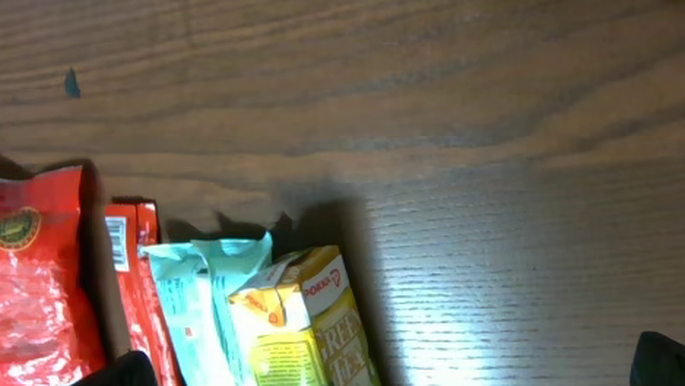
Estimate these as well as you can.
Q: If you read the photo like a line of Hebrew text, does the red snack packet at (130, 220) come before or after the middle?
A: After.
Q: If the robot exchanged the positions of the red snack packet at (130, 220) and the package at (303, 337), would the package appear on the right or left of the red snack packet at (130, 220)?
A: Left.
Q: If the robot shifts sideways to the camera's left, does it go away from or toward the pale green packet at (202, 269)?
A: Toward.
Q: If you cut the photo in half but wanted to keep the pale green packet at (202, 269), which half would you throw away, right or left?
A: Right.
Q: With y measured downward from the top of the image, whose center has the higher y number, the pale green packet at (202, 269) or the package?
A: The package.
